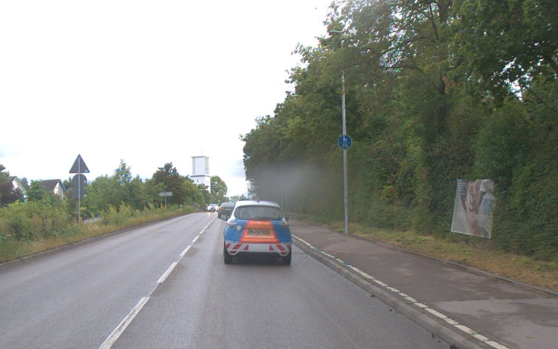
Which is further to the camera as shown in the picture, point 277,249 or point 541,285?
point 277,249

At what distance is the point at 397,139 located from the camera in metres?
33.2

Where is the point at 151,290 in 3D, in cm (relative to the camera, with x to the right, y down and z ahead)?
(-222, 192, 1148)

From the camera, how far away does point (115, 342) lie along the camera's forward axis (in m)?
7.23

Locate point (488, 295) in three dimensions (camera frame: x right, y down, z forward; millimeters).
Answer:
(3209, 1774, 10321)

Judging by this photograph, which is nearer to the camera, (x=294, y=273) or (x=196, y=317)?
(x=196, y=317)

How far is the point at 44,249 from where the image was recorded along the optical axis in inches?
728

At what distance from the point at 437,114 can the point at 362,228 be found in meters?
9.15

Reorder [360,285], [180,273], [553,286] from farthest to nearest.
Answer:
1. [180,273]
2. [360,285]
3. [553,286]

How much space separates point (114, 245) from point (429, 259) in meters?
11.6

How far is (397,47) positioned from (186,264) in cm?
1044

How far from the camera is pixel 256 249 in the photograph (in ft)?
51.7

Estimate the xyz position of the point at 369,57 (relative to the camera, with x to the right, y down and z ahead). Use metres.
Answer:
(3.01, -3.72, 22.60)

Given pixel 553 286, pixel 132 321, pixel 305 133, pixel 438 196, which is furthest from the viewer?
pixel 305 133

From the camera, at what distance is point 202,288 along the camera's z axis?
12097 millimetres

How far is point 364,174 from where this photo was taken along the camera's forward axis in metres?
33.8

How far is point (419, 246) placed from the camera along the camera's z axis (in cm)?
1950

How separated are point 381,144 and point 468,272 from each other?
65.9ft

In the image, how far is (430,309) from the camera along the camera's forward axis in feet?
30.2

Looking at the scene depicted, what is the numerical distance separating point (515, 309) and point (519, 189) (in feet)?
23.5

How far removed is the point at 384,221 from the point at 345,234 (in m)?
2.43

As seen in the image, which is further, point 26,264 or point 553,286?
point 26,264

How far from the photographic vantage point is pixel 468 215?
19.1 metres
